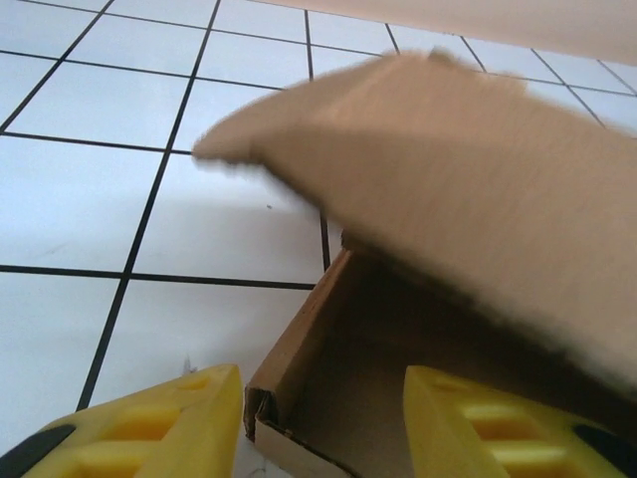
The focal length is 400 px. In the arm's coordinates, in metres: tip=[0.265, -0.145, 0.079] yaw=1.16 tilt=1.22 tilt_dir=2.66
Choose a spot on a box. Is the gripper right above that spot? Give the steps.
Box: pixel (323, 413)
Going straight down, the gripper lands at: (289, 451)
Gap right in the image ≈ 0.017 m
Gap up in the image ≈ 0.022 m
Image right, in the arm's axes = (cos(yaw), sin(yaw)) = (cos(1.16), sin(1.16)) = (0.399, 0.917)
Image up, in the arm's axes = (-sin(yaw), cos(yaw)) = (-0.917, 0.399)
Move = gap right × image right + gap up × image up = 0.017 × (0.399, 0.917) + 0.022 × (-0.917, 0.399) = (-0.013, 0.024) m
Target = tip + move = (0.265, -0.145) + (-0.013, 0.024) = (0.252, -0.121) m
Distance to move = √((-0.013)² + 0.024²) = 0.027 m
Lined up (within 0.02 m)? 0.027 ≥ 0.02, so no
